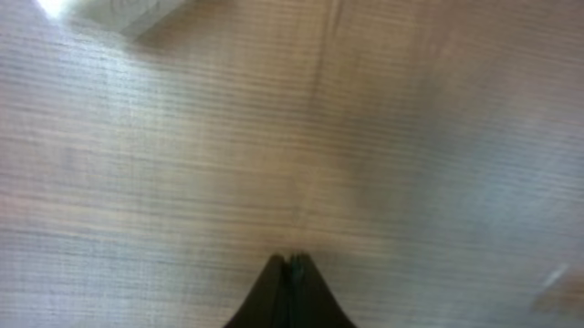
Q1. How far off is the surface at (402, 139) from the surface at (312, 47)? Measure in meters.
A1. 0.043 m

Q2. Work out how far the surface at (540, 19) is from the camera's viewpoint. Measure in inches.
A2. 3.8 in

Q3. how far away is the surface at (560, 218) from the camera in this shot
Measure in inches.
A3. 4.3 in

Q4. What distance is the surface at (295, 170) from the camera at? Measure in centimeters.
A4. 10.0 cm

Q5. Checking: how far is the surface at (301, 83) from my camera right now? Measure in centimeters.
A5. 9.6 cm

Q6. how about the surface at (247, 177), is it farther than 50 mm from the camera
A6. yes

